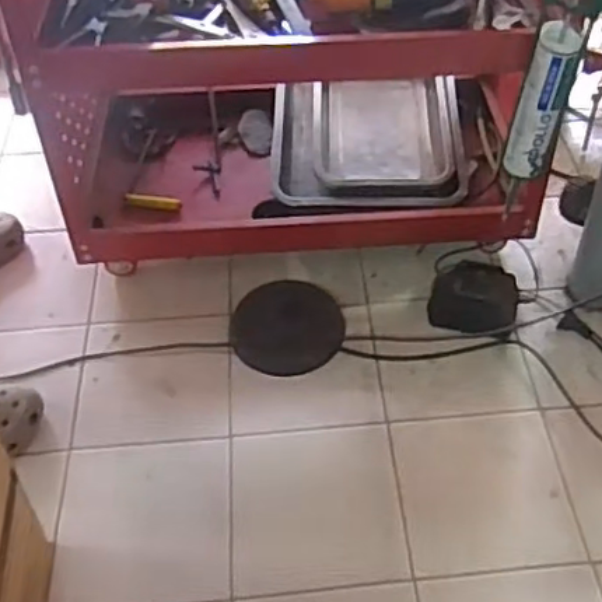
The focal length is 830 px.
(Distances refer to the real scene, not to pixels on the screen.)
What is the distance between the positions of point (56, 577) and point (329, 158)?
66.4 centimetres

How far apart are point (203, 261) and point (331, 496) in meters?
0.402

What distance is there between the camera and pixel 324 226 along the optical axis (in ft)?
3.954

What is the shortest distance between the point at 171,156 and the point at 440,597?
2.435 feet

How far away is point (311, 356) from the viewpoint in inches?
44.27

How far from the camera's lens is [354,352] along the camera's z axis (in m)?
1.138

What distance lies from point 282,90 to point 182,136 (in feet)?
0.580

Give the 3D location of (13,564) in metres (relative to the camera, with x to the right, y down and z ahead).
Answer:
(-0.275, 0.249, 0.847)

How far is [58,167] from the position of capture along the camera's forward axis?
1089mm

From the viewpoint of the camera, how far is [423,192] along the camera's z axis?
1.177 metres

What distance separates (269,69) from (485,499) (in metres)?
0.709

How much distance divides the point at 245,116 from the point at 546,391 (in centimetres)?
63.1

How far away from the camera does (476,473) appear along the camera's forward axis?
1013 millimetres

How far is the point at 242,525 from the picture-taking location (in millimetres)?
993

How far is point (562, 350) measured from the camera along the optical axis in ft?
3.645

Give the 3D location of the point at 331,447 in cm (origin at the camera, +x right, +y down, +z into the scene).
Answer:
(3.8, 17.6, 104.9)

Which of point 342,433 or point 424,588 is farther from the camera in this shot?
point 342,433

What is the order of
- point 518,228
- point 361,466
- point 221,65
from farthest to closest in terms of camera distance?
point 221,65, point 518,228, point 361,466

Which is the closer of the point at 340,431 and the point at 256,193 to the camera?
the point at 340,431

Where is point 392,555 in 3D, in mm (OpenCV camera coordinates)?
(103, 278, 959)

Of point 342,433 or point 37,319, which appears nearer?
point 342,433

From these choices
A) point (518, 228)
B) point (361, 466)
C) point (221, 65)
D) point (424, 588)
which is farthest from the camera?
point (221, 65)

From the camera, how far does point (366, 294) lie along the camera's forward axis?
119.6 cm
